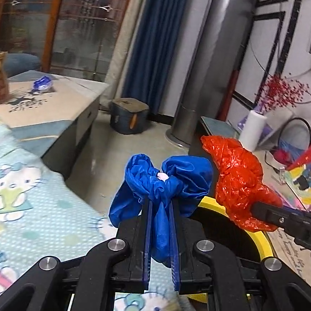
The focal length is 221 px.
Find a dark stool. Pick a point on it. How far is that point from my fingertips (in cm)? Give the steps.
Where the fingertips would meet: at (160, 205), depth ≈ 13.1 cm
Dark stool: at (128, 114), depth ≈ 176.3 cm
Ahead = object depth - fingertip depth = 176.3 - 13.1 = 163.2 cm
Right of the fingertips ≈ -25.8 cm
Down from the fingertips ≈ -30.4 cm
Straight-line distance = √(ahead² + right² + down²) = √(163.2² + (-25.8)² + (-30.4)²) = 168.0 cm
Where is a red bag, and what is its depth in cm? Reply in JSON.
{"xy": [237, 184], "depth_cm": 19.7}
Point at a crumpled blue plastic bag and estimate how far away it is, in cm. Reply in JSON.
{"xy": [162, 188], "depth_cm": 11.0}
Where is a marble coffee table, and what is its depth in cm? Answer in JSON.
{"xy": [76, 98], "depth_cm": 112.6}
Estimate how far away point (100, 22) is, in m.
2.016
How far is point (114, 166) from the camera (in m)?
1.405
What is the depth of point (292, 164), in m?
0.852
